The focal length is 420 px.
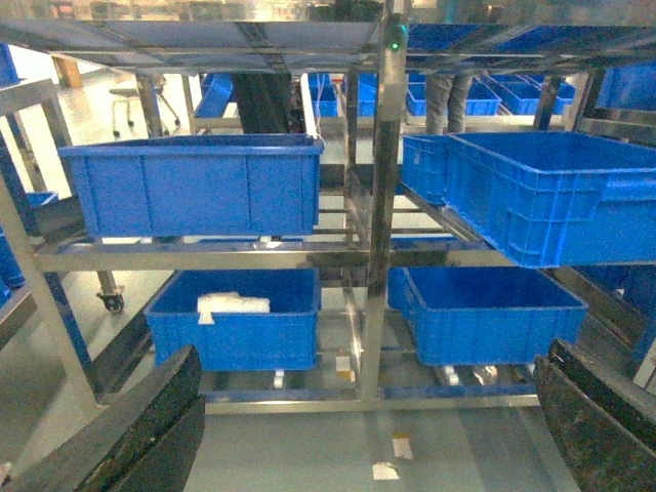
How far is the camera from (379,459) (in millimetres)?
1151

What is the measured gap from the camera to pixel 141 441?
0.075 m

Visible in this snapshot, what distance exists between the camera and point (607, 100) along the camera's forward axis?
1318 mm

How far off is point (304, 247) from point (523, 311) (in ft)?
1.983

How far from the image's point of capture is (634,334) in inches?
45.27

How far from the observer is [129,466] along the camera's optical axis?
7.1 cm

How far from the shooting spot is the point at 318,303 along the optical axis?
3.528 ft

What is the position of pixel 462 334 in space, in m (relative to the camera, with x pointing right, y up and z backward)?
(0.319, -0.203, -1.062)

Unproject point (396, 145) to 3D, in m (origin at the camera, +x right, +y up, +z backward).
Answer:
(0.094, 0.181, -0.676)

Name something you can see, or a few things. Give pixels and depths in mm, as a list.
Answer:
- shelf (380,185): 704 mm

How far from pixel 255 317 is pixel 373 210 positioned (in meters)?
0.441

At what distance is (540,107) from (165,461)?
156.8cm

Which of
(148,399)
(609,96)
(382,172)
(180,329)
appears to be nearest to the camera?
(148,399)

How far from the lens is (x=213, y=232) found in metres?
0.807

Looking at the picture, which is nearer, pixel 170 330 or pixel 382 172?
pixel 382 172

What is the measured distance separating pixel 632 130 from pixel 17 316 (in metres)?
1.728

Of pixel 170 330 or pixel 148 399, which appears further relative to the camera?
pixel 170 330

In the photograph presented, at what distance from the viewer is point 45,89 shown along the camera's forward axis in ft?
4.002
